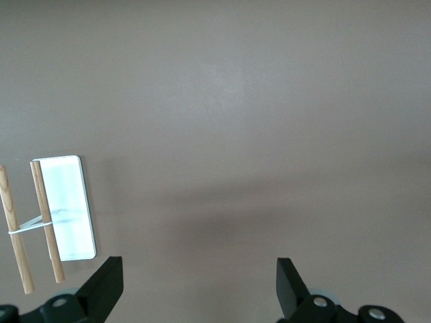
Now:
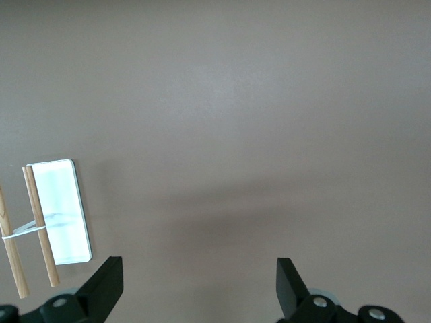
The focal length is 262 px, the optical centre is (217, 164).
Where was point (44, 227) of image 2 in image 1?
[51, 222]
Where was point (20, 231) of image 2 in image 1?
[27, 226]
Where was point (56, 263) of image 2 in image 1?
[62, 259]
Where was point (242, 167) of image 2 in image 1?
[250, 166]
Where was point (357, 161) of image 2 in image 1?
[365, 164]
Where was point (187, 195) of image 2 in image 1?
[194, 194]
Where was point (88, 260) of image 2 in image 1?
[93, 256]
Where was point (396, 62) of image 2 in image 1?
[407, 65]
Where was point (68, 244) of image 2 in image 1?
[73, 240]
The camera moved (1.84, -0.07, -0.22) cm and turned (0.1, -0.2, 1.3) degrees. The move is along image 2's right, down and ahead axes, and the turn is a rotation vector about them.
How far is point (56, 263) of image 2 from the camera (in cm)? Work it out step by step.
Same point in image 1: (62, 259)
Lens distortion: small
With the camera's turn undone = (62, 259) rotated by (-0.1, 0.2, -1.3) degrees = (65, 263)
Shift in x = 65 - 56 = 9 px, too small to triangulate
Estimated depth ≈ 60.2 cm
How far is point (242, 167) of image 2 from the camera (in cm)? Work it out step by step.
Same point in image 1: (250, 166)
Lens distortion: small
With the camera's turn undone = (250, 166) rotated by (-0.1, 0.2, -1.3) degrees = (251, 166)
Shift in x = 251 - 242 = 9 px, too small to triangulate
Estimated depth ≈ 56.2 cm
